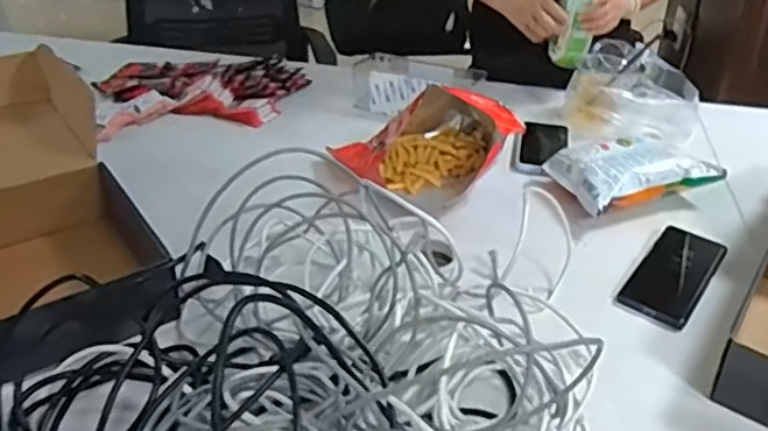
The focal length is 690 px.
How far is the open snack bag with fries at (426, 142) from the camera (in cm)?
96.9
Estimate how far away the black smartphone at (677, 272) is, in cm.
80.9
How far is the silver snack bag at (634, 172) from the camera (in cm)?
96.1
